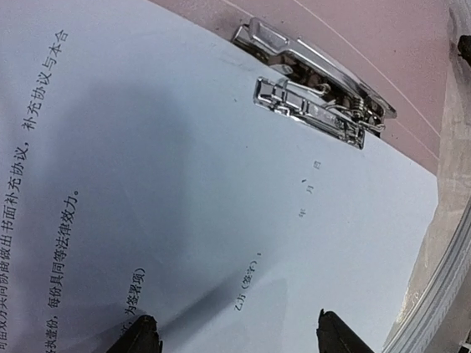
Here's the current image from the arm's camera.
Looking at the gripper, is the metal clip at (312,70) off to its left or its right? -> Right for the metal clip at (312,70).
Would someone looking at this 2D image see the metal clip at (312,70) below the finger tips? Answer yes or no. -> No.
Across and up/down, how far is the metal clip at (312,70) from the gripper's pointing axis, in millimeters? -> Move 30 millimeters right and 79 millimeters up.
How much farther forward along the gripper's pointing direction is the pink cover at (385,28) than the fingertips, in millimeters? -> Around 105 millimeters forward.
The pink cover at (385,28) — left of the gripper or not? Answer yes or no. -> no
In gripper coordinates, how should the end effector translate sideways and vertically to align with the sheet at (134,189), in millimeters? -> The alignment correction needed for the sheet at (134,189) in gripper coordinates is 31 millimeters left and 47 millimeters up.
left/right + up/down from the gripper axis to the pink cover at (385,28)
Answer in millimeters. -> The gripper should go 90 millimeters right and 106 millimeters up.
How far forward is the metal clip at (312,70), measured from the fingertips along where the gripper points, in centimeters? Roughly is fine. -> Close to 5 centimeters.
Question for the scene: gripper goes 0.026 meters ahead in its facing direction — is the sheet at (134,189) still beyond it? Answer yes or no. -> no
